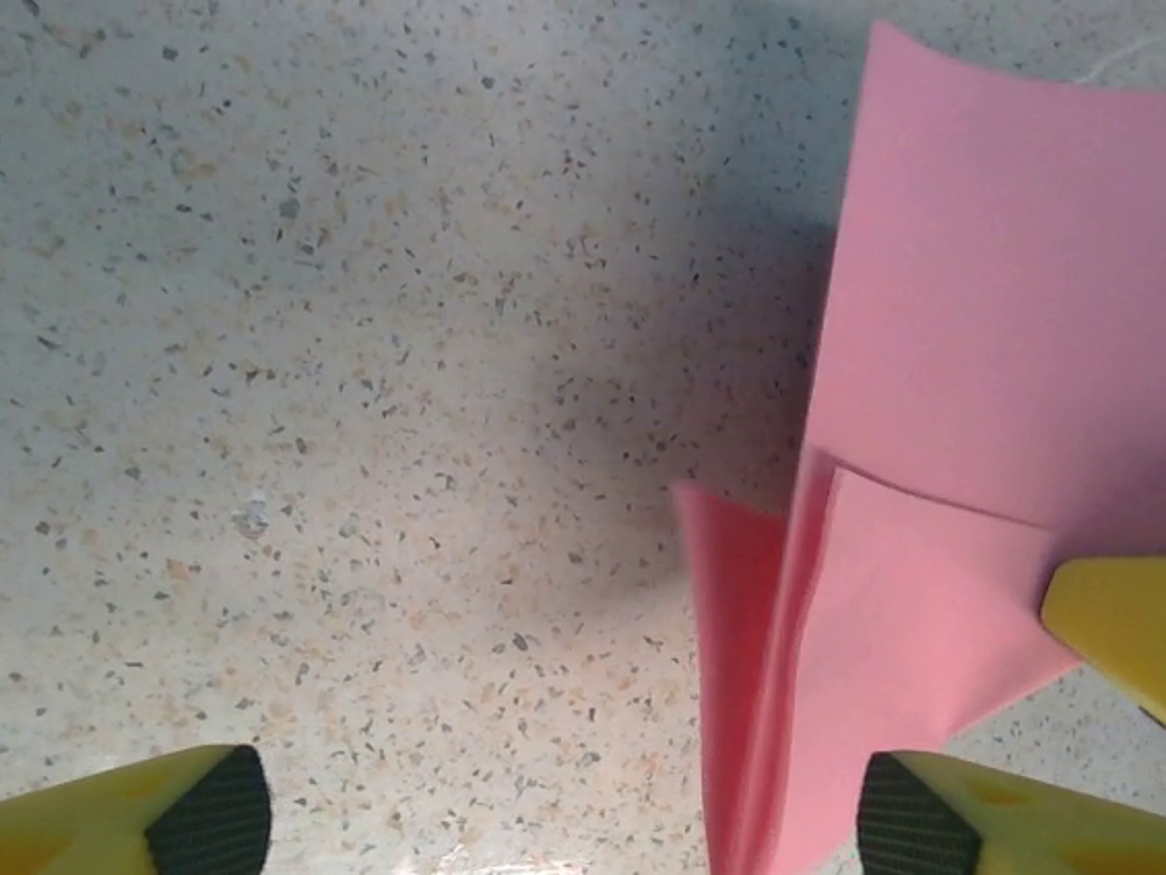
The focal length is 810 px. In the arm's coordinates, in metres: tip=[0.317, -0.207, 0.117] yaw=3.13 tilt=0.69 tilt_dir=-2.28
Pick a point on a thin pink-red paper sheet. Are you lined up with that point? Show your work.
Thin pink-red paper sheet: at (1012, 407)
Where the gripper would land, going straight down: (351, 653)
Error right in the image ~ 0.121 m
Error up in the image ~ 0.056 m
Image right, in the arm's axes = (cos(yaw), sin(yaw)) = (cos(3.13), sin(3.13)) = (-1.000, 0.012)
Image up, in the arm's axes = (-sin(yaw), cos(yaw)) = (-0.012, -1.000)
Move = error right * image right + error up * image up = 0.121 * (-1.000, 0.012) + 0.056 * (-0.012, -1.000) = (-0.122, -0.055) m
New position = tip + move = (0.317, -0.207) + (-0.122, -0.055) = (0.195, -0.262) m
Length of the move = sqrt((-0.122)**2 + (-0.055)**2) = 0.134 m
Lined up (within 0.02 m)? 0.134 >= 0.02, so no
